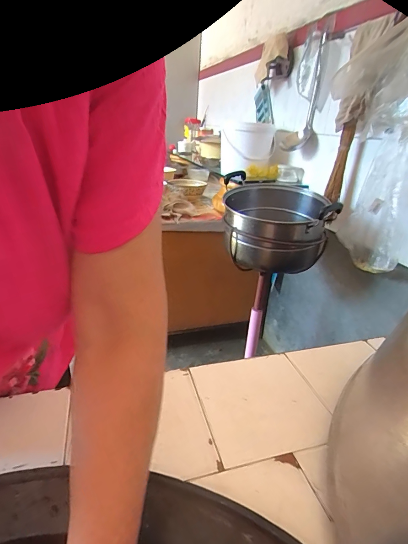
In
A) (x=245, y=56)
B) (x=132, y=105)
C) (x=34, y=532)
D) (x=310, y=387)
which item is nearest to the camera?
(x=132, y=105)

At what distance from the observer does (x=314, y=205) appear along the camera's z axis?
0.977 metres

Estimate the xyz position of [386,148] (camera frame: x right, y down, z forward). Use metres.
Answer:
(0.437, -0.296, 0.767)

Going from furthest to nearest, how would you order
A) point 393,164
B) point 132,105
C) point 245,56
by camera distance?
point 245,56
point 393,164
point 132,105

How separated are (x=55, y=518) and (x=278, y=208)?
38.17 inches

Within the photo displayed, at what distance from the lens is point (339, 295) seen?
1.152 m

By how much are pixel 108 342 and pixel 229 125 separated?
1.797 metres

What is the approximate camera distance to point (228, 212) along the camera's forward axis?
36.23 inches

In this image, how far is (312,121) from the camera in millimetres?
1193

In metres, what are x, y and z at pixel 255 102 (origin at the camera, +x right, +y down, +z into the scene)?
(0.257, -0.856, 1.615)

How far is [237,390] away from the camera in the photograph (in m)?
0.414

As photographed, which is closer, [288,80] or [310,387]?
[310,387]

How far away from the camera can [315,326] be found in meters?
1.258

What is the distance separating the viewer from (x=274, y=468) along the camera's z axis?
1.053ft

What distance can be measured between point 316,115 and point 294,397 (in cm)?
110.2

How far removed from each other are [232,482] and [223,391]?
0.117 metres

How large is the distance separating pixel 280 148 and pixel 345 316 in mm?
709

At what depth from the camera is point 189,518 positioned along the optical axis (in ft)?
0.918

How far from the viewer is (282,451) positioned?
13.28 inches

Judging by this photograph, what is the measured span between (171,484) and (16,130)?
302 mm

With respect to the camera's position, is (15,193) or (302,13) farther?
(302,13)

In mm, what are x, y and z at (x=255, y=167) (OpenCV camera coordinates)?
(213, -430, 1319)

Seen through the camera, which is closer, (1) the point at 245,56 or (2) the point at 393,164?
(2) the point at 393,164
